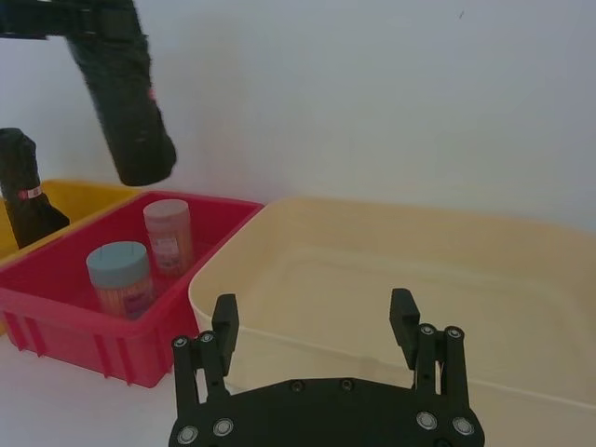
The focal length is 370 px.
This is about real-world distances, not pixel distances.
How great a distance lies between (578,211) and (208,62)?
0.448 m

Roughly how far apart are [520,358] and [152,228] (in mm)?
385

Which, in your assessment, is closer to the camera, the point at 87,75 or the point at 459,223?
the point at 87,75

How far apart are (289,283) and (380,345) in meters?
0.126

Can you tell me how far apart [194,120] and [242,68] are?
0.097 meters

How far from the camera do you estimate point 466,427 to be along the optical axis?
0.099m

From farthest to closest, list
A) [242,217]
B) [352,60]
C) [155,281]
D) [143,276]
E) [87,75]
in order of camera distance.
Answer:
[242,217]
[155,281]
[352,60]
[143,276]
[87,75]

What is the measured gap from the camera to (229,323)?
158 millimetres

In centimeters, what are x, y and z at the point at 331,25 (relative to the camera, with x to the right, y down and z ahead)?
(3.3, -20.7, 38.0)

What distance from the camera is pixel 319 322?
369 millimetres

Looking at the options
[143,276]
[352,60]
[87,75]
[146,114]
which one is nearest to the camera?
[87,75]

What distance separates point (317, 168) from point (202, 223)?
169mm

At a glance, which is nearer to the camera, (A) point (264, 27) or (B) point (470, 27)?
(B) point (470, 27)

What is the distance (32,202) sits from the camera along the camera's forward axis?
443 millimetres

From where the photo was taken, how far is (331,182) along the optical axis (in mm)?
457

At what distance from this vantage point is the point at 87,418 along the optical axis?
0.275 meters

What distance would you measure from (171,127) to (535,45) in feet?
1.375

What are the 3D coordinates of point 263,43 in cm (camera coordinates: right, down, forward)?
(-4.1, -20.2, 40.8)

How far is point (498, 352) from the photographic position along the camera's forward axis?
1.069ft

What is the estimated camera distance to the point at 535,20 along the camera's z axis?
329 mm

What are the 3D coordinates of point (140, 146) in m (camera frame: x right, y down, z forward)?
(-0.126, -0.061, 0.287)

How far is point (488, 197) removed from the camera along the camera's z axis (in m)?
0.407

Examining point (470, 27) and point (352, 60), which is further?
point (352, 60)
